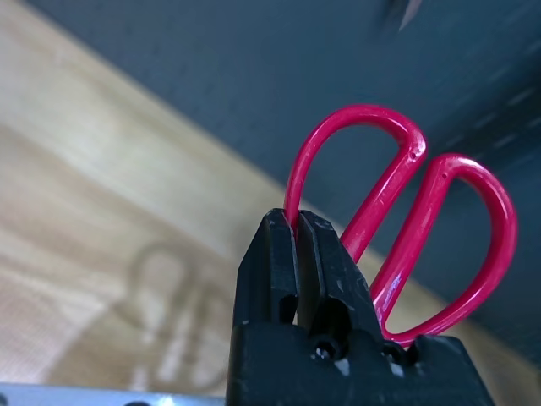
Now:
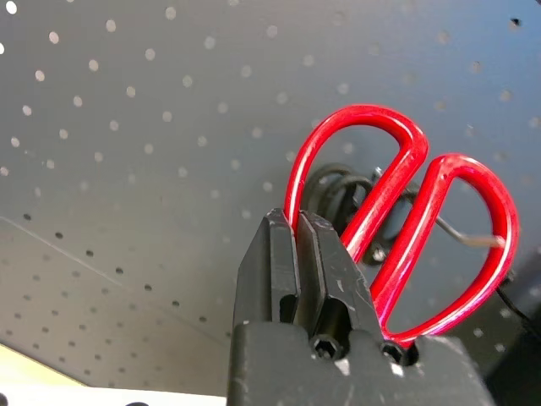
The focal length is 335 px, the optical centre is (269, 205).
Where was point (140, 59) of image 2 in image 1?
out of view
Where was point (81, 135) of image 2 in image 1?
out of view
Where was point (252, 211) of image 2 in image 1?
out of view
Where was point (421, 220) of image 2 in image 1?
moved
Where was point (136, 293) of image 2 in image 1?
out of view
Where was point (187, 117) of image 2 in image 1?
out of view
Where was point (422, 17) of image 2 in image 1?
out of view
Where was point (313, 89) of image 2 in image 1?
out of view
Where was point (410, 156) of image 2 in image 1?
moved
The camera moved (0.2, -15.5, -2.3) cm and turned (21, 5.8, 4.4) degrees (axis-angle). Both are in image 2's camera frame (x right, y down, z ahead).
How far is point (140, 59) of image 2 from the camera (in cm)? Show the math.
In image 1: out of view, so can't triangulate
Depth: about 17.6 cm
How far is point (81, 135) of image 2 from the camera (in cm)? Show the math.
In image 1: out of view, so can't triangulate
Depth: about 19.6 cm
